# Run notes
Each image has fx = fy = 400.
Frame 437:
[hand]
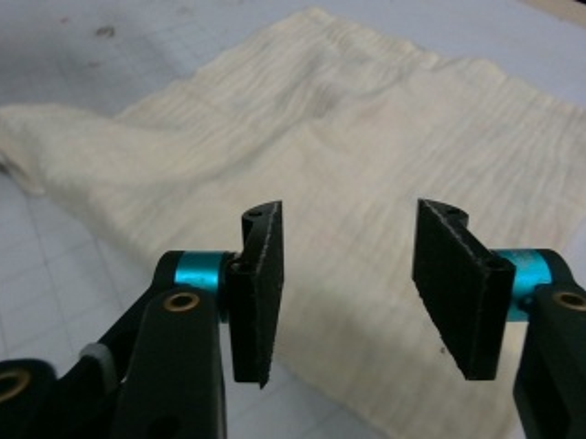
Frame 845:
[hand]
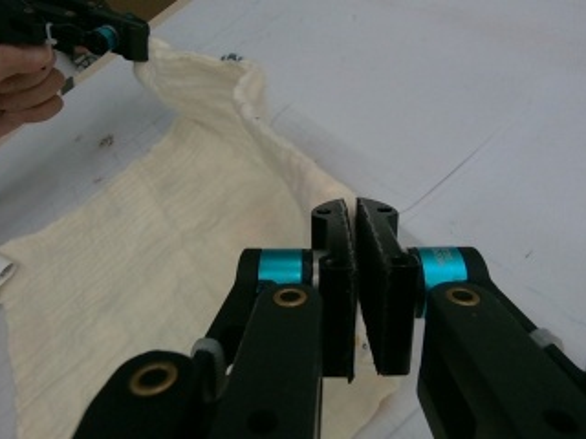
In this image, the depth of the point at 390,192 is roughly 9 in.
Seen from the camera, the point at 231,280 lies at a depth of 9 in.
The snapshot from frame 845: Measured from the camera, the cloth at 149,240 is 11 in away.
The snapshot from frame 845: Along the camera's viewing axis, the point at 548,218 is 7 in out.
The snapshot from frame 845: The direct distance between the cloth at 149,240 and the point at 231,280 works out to 3 in.
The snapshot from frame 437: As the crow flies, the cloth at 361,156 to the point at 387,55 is 5 in.
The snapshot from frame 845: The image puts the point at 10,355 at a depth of 11 in.
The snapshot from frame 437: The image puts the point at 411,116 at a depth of 10 in.
